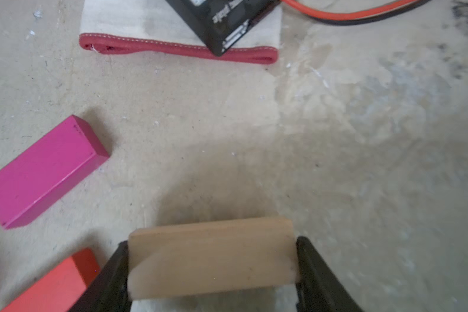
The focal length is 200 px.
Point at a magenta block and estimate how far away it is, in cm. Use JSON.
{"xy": [69, 153], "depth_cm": 11.3}
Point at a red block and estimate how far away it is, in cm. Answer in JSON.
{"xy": [51, 296], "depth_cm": 9.9}
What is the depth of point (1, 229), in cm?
12.0
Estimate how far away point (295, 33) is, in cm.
13.7
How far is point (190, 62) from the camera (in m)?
0.136
